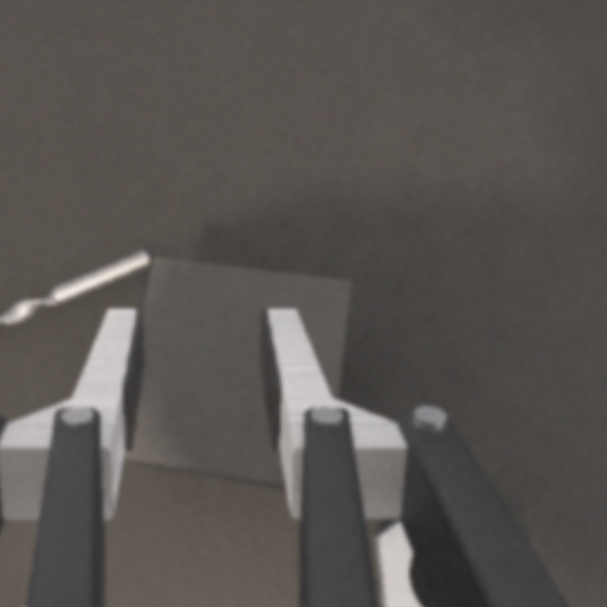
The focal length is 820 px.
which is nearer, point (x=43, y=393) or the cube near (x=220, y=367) cube near (x=220, y=367)
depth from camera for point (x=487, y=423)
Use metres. 0.265
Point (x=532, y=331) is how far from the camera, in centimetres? 27.2
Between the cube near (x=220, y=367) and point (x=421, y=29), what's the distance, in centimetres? 15.9
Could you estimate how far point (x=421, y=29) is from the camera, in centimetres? 30.0
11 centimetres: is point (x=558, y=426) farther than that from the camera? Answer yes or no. Yes.
